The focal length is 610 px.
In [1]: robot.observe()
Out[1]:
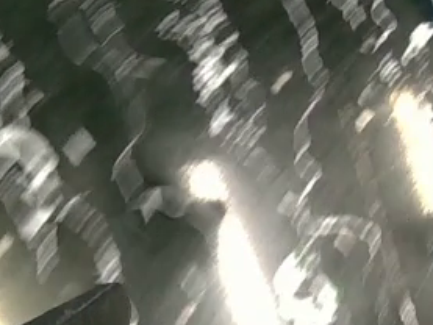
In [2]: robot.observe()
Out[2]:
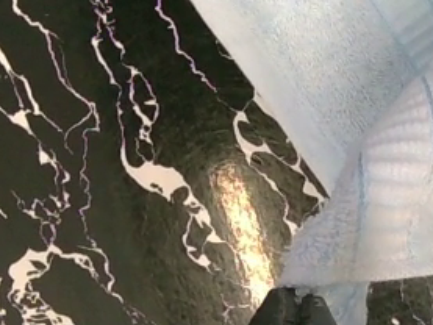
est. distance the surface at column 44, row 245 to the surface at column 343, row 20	0.176 m
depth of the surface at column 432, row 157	0.160 m
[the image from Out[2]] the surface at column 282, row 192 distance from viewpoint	0.278 m
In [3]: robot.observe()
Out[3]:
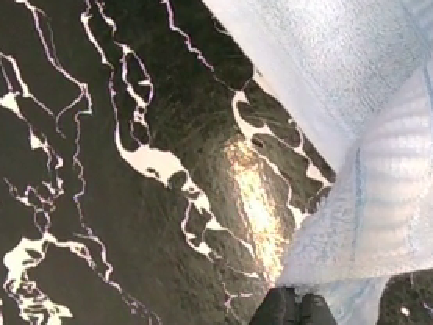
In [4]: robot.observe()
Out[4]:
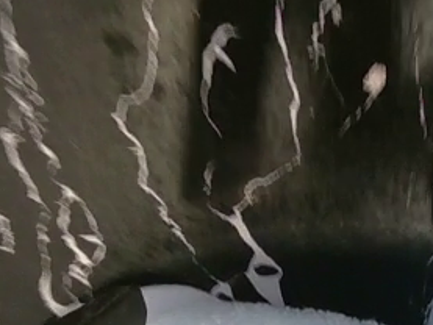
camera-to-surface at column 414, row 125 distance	0.150 m
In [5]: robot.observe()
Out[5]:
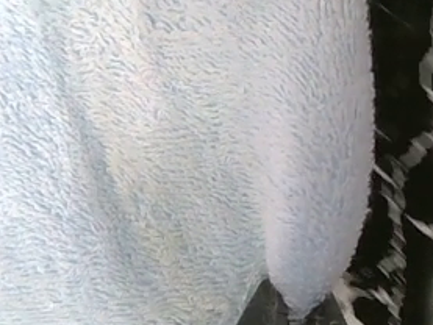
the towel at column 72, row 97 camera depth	0.139 m
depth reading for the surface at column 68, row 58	0.139 m
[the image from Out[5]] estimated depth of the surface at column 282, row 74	0.129 m
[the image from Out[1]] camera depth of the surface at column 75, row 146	0.294 m
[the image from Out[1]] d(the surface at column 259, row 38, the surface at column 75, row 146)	0.102 m
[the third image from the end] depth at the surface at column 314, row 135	0.258 m
